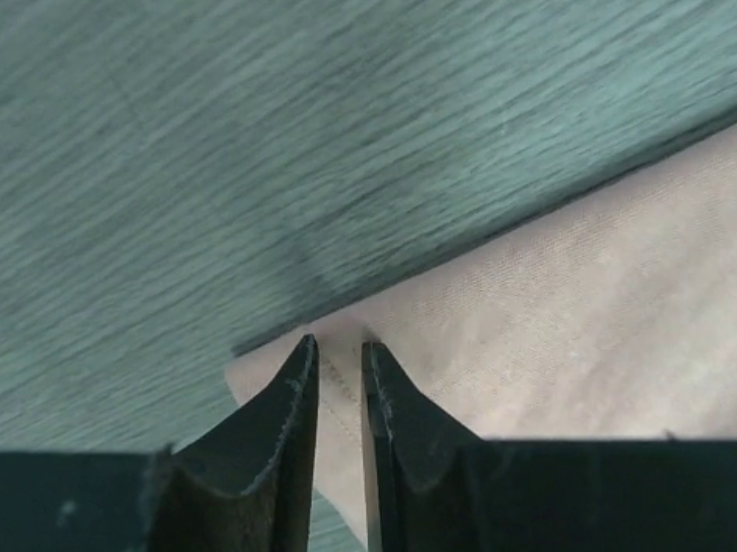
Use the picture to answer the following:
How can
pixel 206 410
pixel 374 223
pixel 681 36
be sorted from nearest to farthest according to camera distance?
pixel 681 36 < pixel 374 223 < pixel 206 410

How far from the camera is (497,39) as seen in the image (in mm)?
124

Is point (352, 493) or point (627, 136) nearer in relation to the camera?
point (627, 136)

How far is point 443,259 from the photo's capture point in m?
0.15

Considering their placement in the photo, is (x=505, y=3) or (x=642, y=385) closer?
(x=505, y=3)

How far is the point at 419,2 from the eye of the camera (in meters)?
0.12

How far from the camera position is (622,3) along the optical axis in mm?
119

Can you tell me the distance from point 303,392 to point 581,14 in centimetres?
9.1

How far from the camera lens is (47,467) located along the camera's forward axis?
0.03 m

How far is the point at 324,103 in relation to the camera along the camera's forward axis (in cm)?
13.3

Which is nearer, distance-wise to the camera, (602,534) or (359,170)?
(602,534)

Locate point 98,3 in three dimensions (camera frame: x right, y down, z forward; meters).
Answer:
(-0.058, -0.058, 0.129)

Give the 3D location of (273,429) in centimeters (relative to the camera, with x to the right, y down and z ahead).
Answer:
(-1.4, 2.2, 8.9)

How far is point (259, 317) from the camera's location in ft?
0.52

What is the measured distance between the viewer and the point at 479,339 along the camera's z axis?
154 millimetres

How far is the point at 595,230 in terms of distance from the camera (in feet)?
0.46

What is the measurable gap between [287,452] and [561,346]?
3.66 inches

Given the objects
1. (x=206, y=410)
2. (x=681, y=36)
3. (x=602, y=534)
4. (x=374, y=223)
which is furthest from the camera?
(x=206, y=410)

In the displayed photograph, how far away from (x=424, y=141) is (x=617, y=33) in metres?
0.04

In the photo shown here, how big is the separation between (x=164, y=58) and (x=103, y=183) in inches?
1.37

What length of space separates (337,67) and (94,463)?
111mm

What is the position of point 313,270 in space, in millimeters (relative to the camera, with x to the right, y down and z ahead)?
(-13, -1, 150)

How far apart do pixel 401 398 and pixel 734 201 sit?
0.09 m
